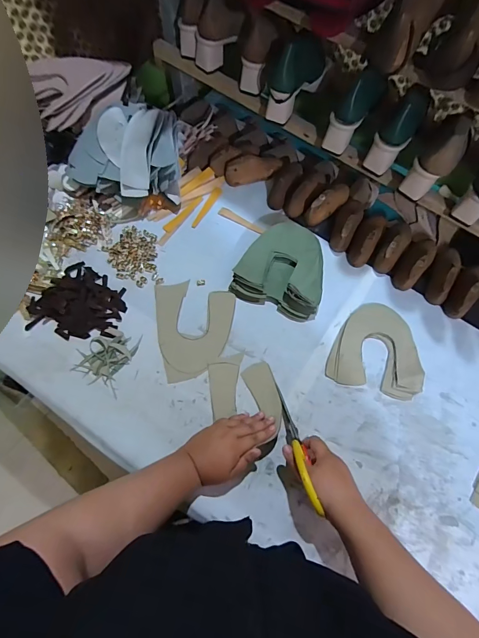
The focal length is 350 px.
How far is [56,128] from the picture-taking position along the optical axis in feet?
2.32

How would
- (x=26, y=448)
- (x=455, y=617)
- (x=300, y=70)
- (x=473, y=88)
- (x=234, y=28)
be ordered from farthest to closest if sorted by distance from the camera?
1. (x=26, y=448)
2. (x=234, y=28)
3. (x=300, y=70)
4. (x=473, y=88)
5. (x=455, y=617)

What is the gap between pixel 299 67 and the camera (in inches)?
25.19

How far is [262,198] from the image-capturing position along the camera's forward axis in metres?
0.79

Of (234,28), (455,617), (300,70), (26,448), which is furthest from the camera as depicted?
(26,448)

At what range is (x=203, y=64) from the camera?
2.521 ft

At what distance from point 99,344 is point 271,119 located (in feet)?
1.85

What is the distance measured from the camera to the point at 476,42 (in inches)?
17.60

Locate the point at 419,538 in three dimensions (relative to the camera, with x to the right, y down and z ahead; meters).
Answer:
(0.280, 0.342, 0.538)

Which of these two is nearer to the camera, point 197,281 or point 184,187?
point 197,281

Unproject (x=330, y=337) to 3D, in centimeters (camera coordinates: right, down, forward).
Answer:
(17.4, 3.5, 66.3)

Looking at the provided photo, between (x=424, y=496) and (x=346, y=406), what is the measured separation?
7.07 inches

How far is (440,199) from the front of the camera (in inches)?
26.09

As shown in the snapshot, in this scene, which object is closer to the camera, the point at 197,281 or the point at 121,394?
the point at 121,394

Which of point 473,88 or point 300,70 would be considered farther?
point 300,70

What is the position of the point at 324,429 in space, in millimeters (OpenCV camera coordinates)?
(147, 190, 596)

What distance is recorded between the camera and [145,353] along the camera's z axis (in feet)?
2.10

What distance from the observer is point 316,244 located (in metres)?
0.69

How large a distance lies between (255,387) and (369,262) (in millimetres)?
358

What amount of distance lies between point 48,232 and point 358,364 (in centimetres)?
68.0

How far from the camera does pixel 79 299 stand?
25.69 inches

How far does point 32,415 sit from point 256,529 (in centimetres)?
114.4

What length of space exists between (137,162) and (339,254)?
454 mm
